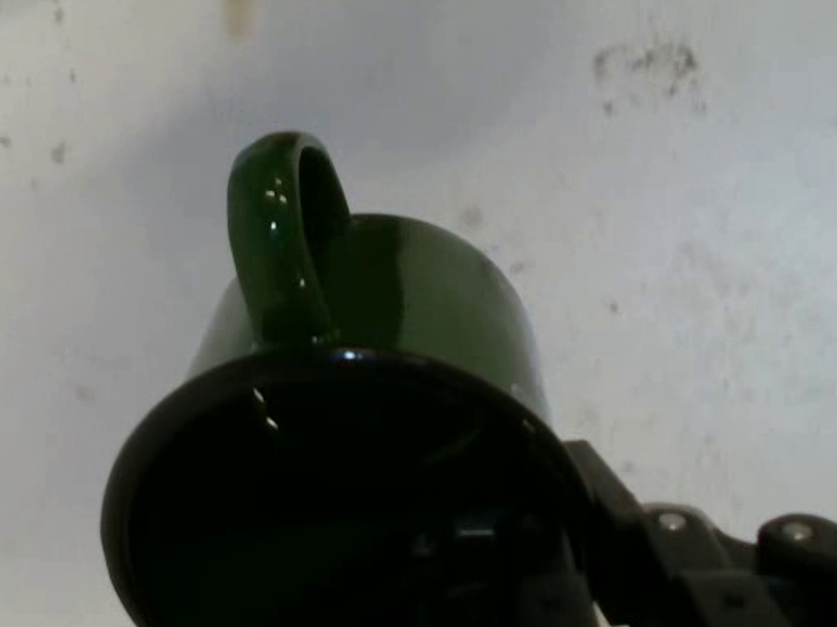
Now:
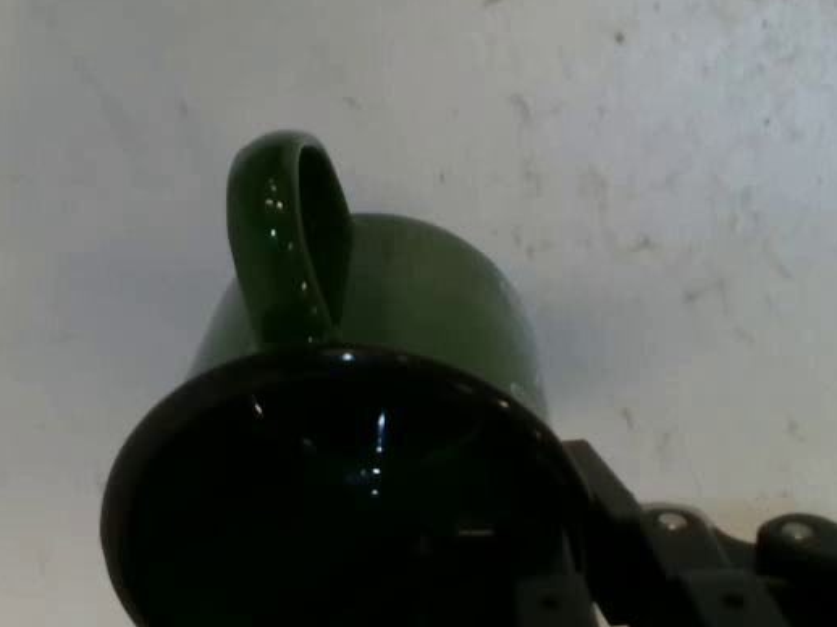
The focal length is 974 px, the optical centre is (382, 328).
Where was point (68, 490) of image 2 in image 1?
out of view
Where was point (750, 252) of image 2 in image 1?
[713, 482]
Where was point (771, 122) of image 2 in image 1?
[731, 383]
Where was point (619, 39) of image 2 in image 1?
[618, 307]
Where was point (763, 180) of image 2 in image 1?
[724, 427]
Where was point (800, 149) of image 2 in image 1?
[753, 406]
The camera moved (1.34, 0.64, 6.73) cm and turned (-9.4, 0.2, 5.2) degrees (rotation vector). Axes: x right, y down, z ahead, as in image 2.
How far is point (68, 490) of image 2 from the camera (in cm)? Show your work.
Match in image 1: out of view, so can't triangulate
Estimated depth ≈ 31.5 cm
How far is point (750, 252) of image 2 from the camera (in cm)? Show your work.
Match in image 1: (713, 482)
Lens distortion: small
Corrected for the turn = (713, 482) rotated by (9.4, -0.2, -5.2) degrees = (711, 291)
Disparity in x = 711 − 750 = -39 px
Pixels from centre = 711 − 382 = 329 px
Depth = (focal length × move right − pixels from centre × move ahead) ÷ disparity = (974 × 1.34 − 329 × 6.73) ÷ (-39) = (1305.16 − 2214.17) ÷ (-39) = -909.01 ÷ (-39) = 23.3 cm
